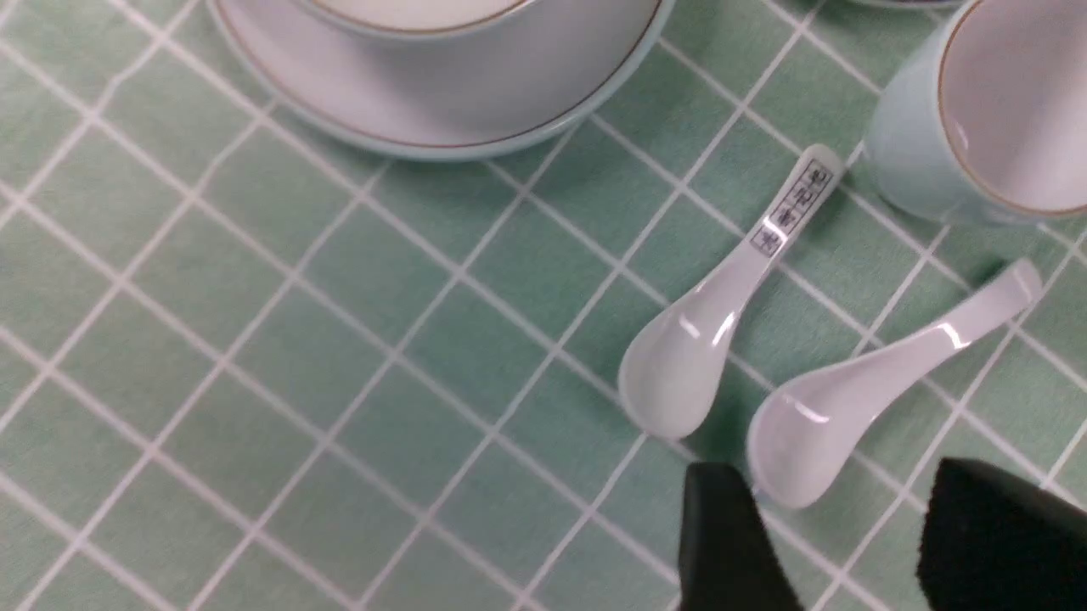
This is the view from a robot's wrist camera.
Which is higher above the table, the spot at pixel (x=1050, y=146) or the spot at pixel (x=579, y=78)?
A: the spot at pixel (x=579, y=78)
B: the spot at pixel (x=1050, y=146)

B: the spot at pixel (x=1050, y=146)

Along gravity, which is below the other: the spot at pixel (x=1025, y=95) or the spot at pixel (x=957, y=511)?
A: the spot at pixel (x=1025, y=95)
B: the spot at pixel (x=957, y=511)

A: the spot at pixel (x=1025, y=95)

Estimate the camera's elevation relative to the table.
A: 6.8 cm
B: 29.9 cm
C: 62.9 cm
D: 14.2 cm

B: 29.9 cm

